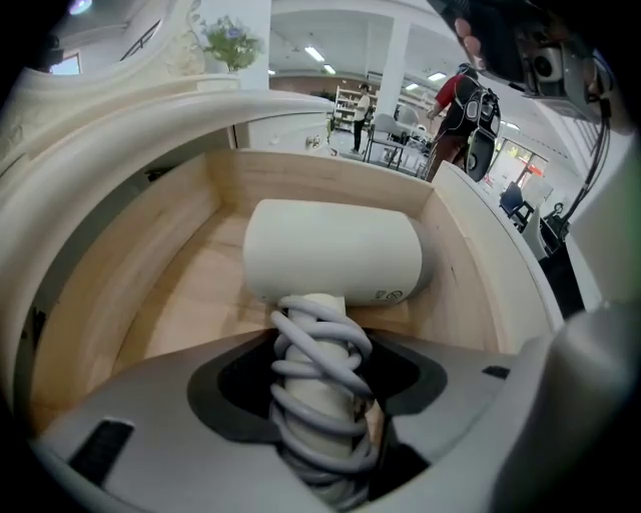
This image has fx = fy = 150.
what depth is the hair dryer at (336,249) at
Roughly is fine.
9 centimeters
